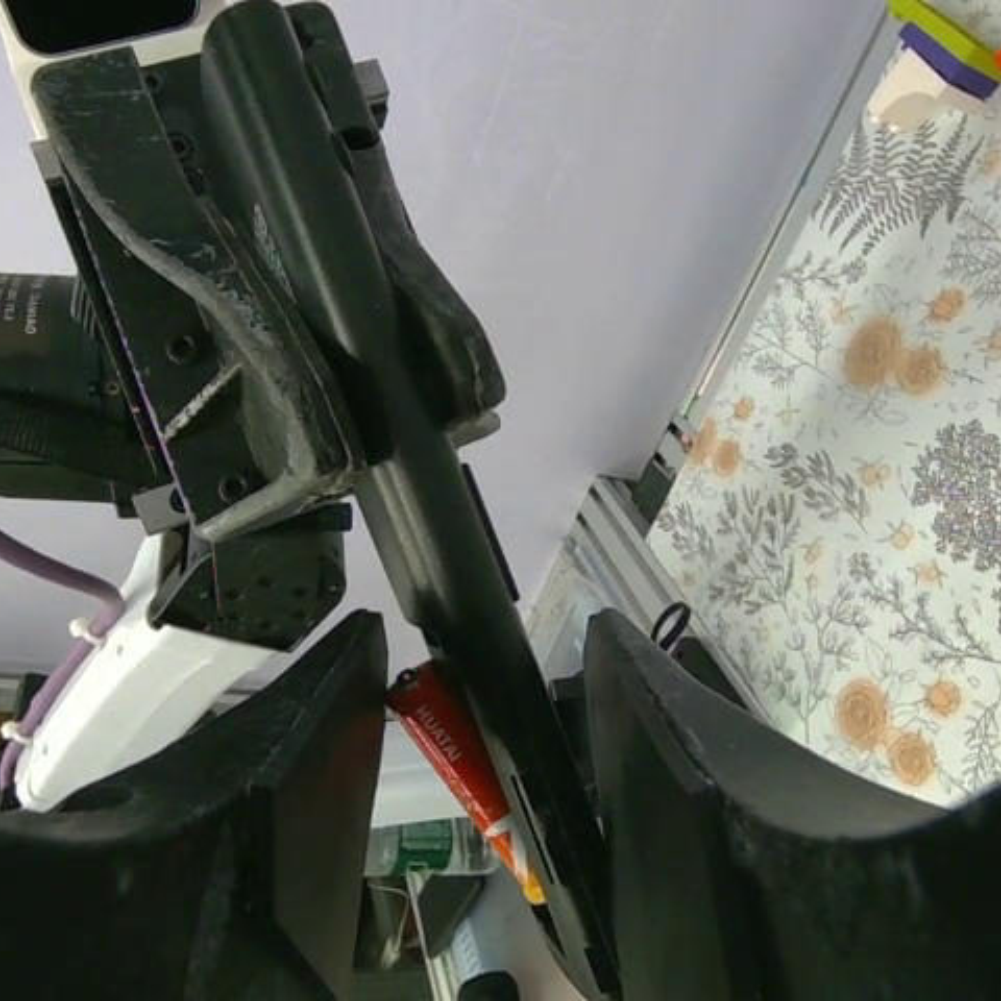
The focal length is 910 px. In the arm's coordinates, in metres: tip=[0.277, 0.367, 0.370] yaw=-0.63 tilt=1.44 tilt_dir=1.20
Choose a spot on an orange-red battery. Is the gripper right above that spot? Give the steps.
Orange-red battery: at (430, 710)
Going straight down, the gripper lands: right of the picture
Gap right in the picture ≈ 0.005 m (as if seen from straight overhead; perspective puts the point's pixel left of the landing spot)
Gap up in the picture ≈ -0.016 m
Picture right, in the arm's axes = (cos(yaw), sin(yaw)) = (cos(-0.63), sin(-0.63)) = (0.808, -0.589)
Picture up, in the arm's axes = (-sin(yaw), cos(yaw)) = (0.589, 0.808)
Move = gap right × picture right + gap up × picture up = 0.005 × (0.808, -0.589) + (-0.016) × (0.589, 0.808) = (-0.005, -0.016) m
Goal = tip + move = (0.277, 0.367) + (-0.005, -0.016) = (0.272, 0.351) m
Distance to move = √((-0.005)² + (-0.016)²) = 0.017 m
Lined up (within 0.02 m)? 0.017 < 0.02, so yes
